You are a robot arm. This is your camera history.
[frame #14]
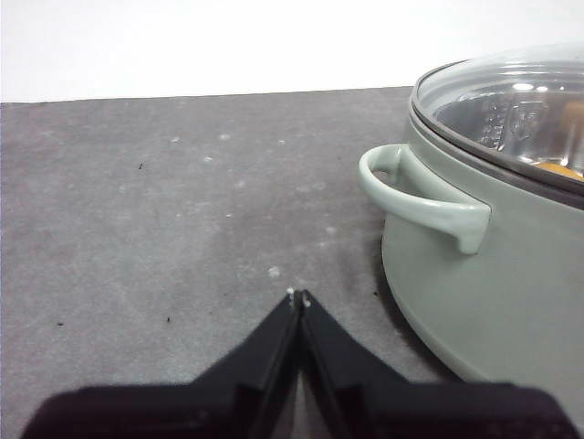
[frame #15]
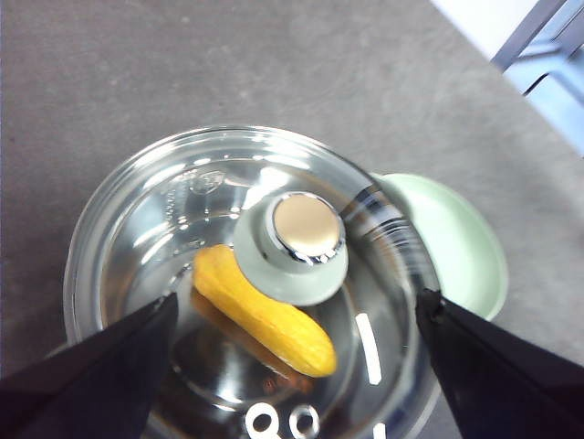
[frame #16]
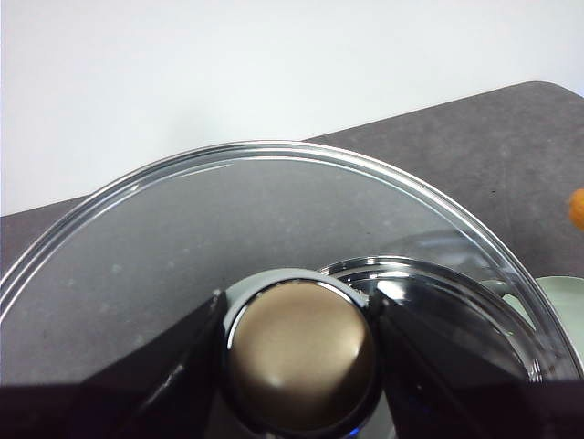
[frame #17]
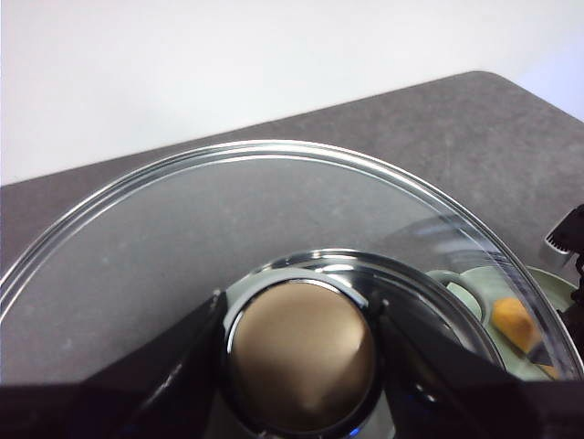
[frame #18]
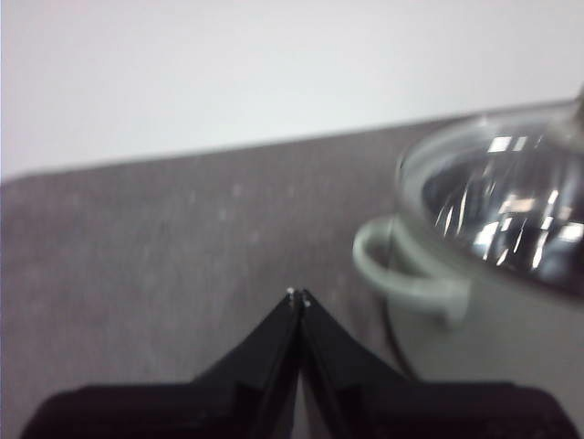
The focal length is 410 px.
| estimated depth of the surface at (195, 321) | 0.372 meters. |
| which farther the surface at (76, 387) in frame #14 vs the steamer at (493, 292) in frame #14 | The surface at (76, 387) in frame #14. |
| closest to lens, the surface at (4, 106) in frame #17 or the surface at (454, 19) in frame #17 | The surface at (4, 106) in frame #17. |
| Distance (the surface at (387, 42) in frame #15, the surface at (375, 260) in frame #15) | 0.530 meters. |
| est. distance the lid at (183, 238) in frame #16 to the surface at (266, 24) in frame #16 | 0.592 meters. |
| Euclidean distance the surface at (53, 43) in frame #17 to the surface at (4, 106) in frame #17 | 0.118 meters. |
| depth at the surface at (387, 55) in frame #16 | 0.791 meters. |
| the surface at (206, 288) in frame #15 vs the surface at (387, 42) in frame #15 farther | The surface at (387, 42) in frame #15. |
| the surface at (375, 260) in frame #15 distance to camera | 0.328 meters. |
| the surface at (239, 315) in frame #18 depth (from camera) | 0.371 meters. |
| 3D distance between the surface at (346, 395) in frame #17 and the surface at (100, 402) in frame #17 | 0.059 meters. |
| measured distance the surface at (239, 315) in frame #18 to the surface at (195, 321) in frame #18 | 0.040 meters. |
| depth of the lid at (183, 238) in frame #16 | 0.194 meters. |
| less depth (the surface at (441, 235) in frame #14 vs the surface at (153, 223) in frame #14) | The surface at (441, 235) in frame #14. |
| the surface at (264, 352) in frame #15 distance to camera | 0.305 meters. |
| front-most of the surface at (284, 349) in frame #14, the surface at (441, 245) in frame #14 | The surface at (284, 349) in frame #14. |
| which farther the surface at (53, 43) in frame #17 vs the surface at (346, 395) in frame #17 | The surface at (53, 43) in frame #17. |
